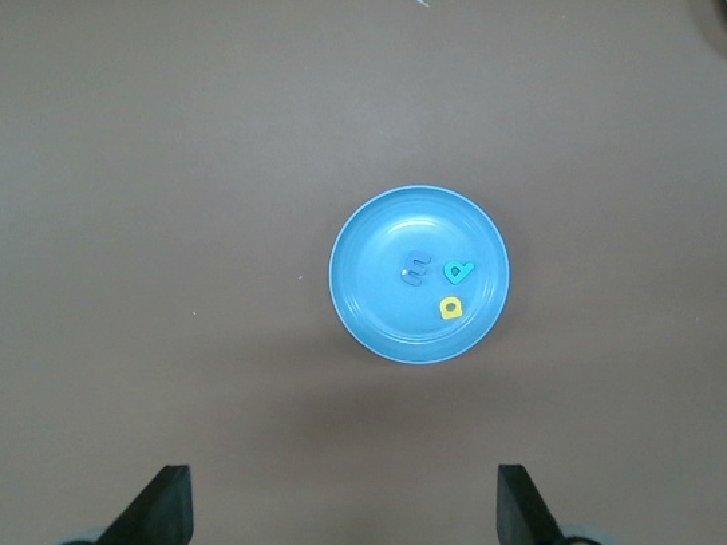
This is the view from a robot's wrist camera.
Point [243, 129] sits 57.9 cm from the camera.
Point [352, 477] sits 62.2 cm from the camera.
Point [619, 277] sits 58.4 cm from the camera.
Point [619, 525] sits 61.8 cm from the camera.
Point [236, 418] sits 61.8 cm from the camera.
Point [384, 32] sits 56.2 cm from the camera.
